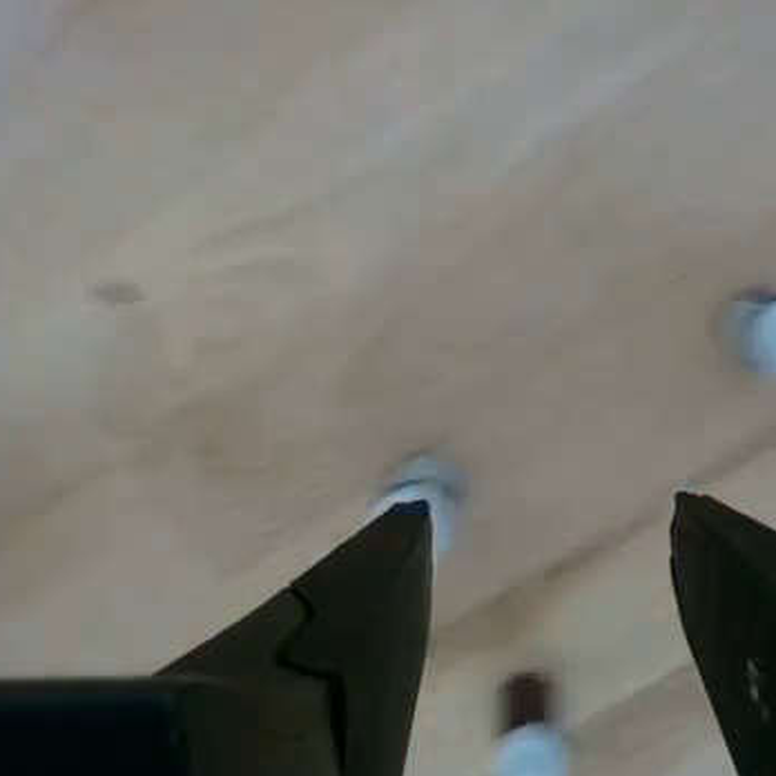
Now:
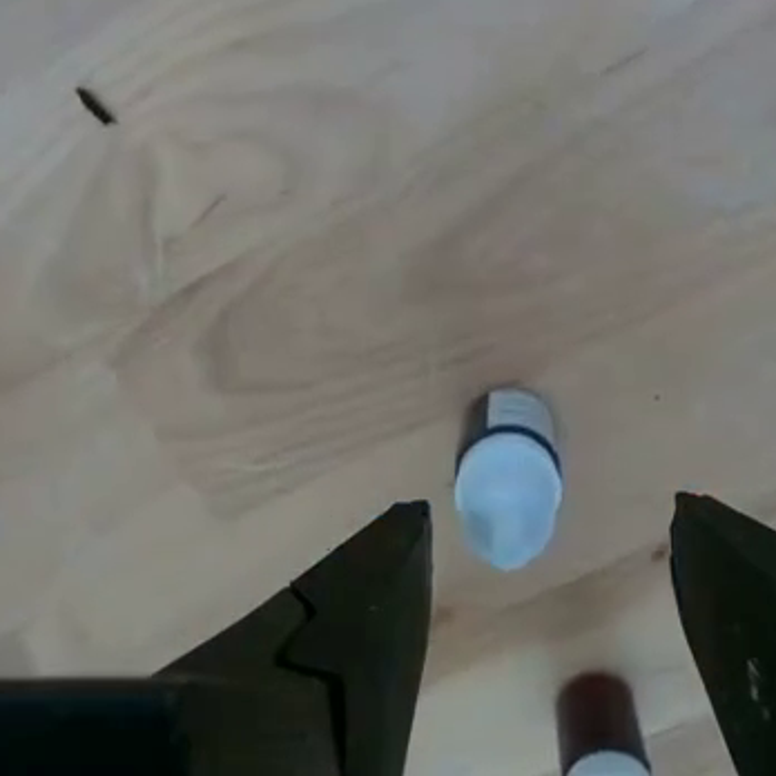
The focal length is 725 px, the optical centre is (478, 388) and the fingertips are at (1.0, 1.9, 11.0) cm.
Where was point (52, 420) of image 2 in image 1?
[97, 515]
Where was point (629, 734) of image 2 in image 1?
[558, 720]
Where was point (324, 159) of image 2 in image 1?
[276, 309]
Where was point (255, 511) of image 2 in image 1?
[249, 569]
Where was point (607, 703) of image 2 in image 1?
[540, 696]
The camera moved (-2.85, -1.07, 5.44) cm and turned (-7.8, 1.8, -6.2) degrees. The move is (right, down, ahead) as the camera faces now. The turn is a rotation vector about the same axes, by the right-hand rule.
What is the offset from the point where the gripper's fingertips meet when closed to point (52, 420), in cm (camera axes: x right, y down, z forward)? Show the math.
Match in image 1: (97, 515)
Lens distortion: small
Without the rotation = (97, 515) rotated by (7.8, -1.8, 6.2) degrees = (65, 373)
Parallax in y = 373 − 420 = -47 px
Pixels from centre = 373 − 388 = -15 px
Depth = (focal length × move down − pixels from centre × move ahead) ÷ parallax = (725 × (-1.07) − (-15) × 5.44) ÷ (-47) = (-775.75 − (-81.6)) ÷ (-47) = -694.15 ÷ (-47) = 14.8 cm
Right of the camera = (x − centre x) × depth ÷ focal length = (52 − 478) × 14.8 ÷ 725 = -8.7 cm
Down from the camera = (y − centre y) × depth ÷ focal length = (420 − 388) × 14.8 ÷ 725 = 0.7 cm
Offset = (right, down, depth) − fingertips = (-8.7, 0.7, 14.8) − (1.0, 1.9, 11.0) = (-9.7, -1.2, 3.8) cm
Between the fingers? no
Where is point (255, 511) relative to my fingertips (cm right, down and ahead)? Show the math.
Match in image 1: (249, 569)
Lens distortion: small
Without the rotation = (249, 569) rotated by (7.8, -1.8, 6.2) degrees = (216, 442)
Parallax in y = 442 − 511 = -69 px
Pixels from centre = 442 − 388 = 54 px
Depth = (focal length × move down − pixels from centre × move ahead) ÷ parallax = (725 × (-1.07) − 54 × 5.44) ÷ (-69) = (-775.75 − 293.76) ÷ (-69) = -1069.51 ÷ (-69) = 15.5 cm
Right of the camera = (x − centre x) × depth ÷ focal length = (255 − 478) × 15.5 ÷ 725 = -4.8 cm
Down from the camera = (y − centre y) × depth ÷ focal length = (511 − 388) × 15.5 ÷ 725 = 2.6 cm
Offset = (right, down, depth) − fingertips = (-4.8, 2.6, 15.5) − (1.0, 1.9, 11.0) = (-5.8, 0.7, 4.5) cm
Between the fingers? no
